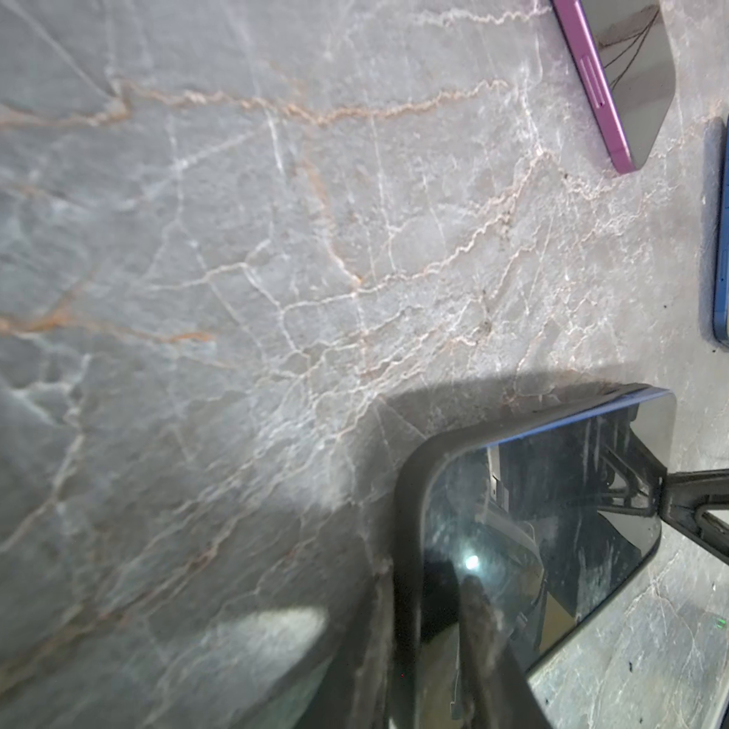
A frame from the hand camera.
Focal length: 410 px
Would a gripper entering from the right border of the photo reach the purple-edged phone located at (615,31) sooner than one entering from the left border?

yes

Would turning the camera to the right make the purple-edged phone drift toward the edge of the frame?

no

